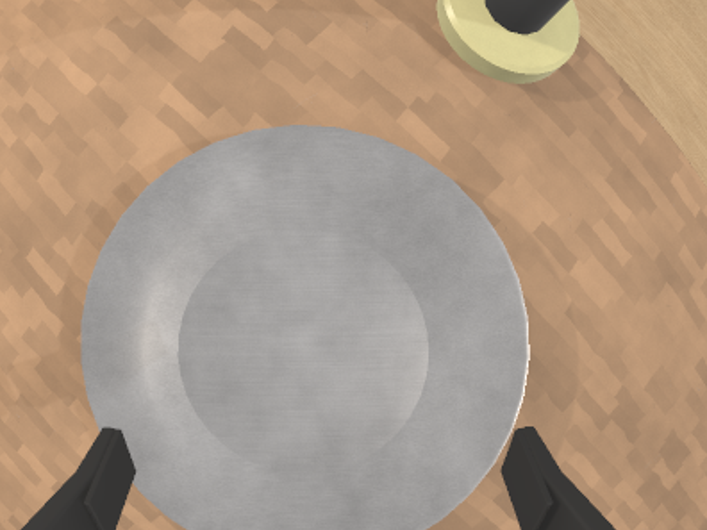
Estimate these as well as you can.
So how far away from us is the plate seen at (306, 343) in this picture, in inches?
around 10.1 inches
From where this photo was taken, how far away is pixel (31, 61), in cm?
around 24.6 centimetres
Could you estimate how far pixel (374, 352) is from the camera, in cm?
around 25.9 centimetres
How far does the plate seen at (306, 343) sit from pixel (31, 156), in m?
around 0.210 metres
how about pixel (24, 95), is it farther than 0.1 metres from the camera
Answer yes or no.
yes
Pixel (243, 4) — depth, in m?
around 0.255 metres
